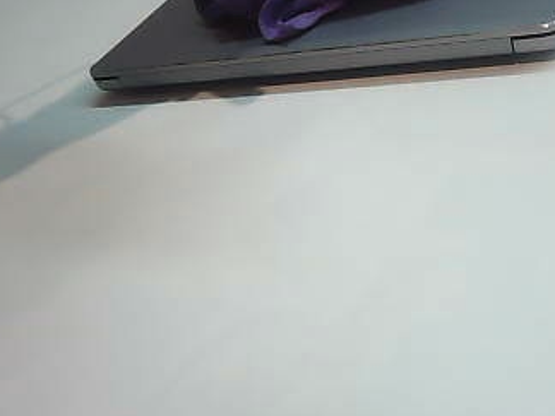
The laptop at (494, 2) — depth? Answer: 43.7 centimetres.
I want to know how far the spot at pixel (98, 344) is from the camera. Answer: 34.2 centimetres.
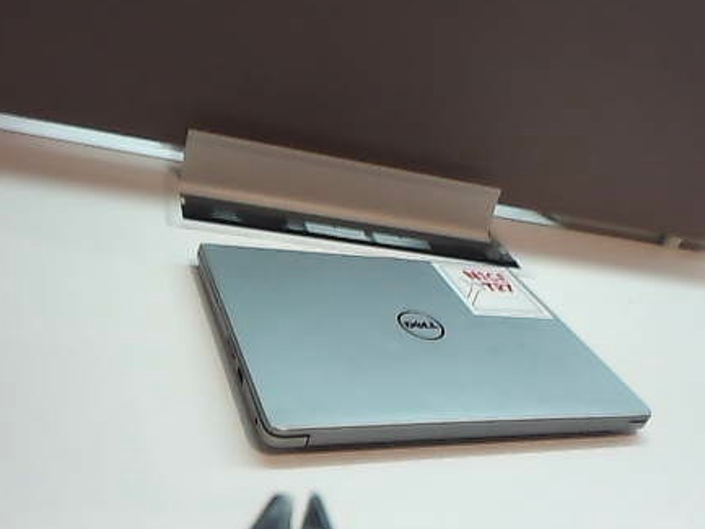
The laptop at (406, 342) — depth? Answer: 58.1 centimetres.
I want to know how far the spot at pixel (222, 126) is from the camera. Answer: 79.5 centimetres.
